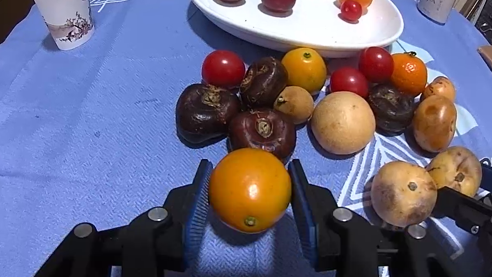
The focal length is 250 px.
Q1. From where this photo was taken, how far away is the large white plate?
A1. approximately 0.26 m

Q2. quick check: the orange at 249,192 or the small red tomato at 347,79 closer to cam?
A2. the orange

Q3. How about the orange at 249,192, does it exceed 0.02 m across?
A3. yes

